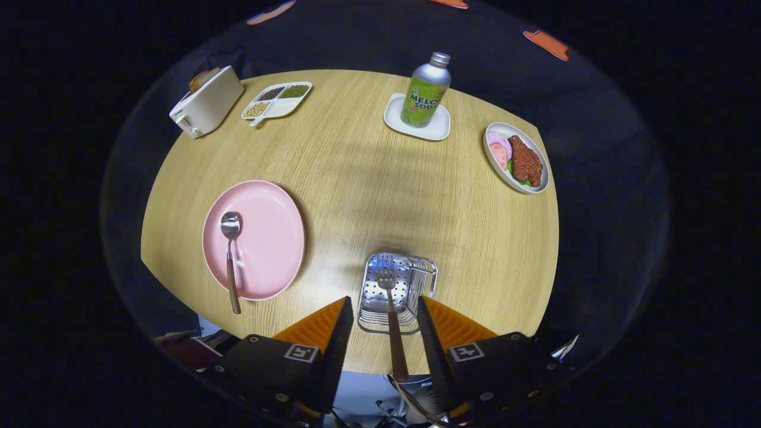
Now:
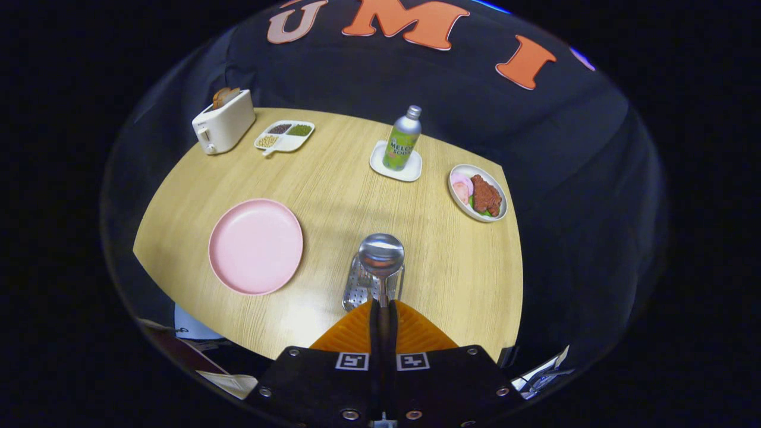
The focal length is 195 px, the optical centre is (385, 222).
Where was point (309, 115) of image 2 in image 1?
[305, 74]
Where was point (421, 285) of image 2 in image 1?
[453, 270]
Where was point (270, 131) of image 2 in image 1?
[259, 98]
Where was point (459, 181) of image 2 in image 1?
[495, 141]
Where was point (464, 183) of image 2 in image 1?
[501, 145]
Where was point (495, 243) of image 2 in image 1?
[534, 219]
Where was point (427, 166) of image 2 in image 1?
[456, 122]
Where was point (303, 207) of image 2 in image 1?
[303, 181]
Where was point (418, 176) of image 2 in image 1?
[447, 135]
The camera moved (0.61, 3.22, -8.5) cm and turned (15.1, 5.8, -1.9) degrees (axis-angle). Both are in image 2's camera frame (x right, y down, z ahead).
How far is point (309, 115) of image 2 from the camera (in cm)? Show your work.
In image 1: (305, 74)
Lens distortion: too large to triangulate
Depth by eye: about 52.2 cm
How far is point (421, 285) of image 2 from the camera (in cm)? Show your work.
In image 1: (453, 270)
Lens distortion: too large to triangulate
Depth by eye: about 34.0 cm
